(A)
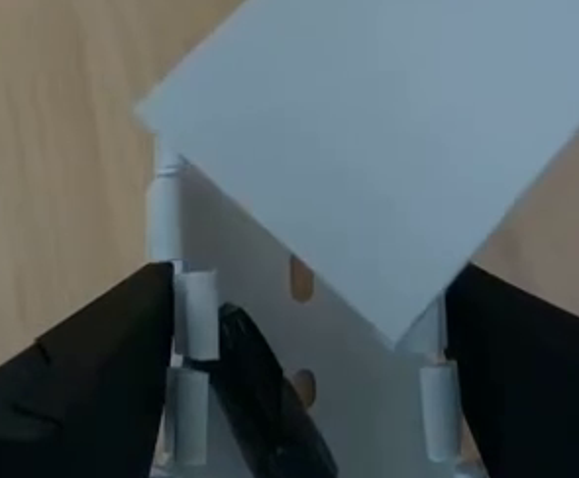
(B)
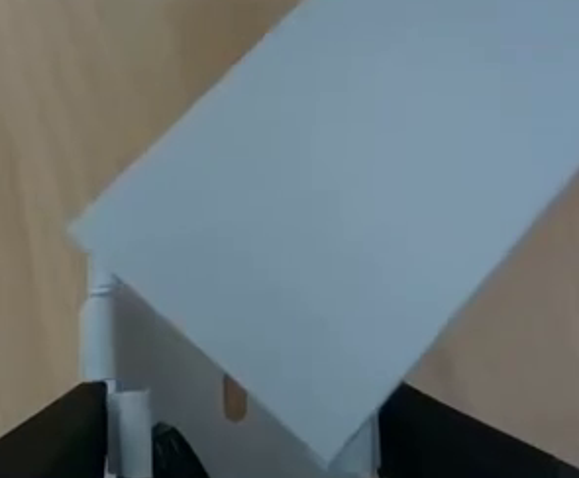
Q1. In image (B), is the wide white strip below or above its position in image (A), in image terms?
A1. below

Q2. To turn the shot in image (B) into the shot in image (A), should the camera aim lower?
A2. yes

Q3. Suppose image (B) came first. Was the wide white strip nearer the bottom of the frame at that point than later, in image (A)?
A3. yes

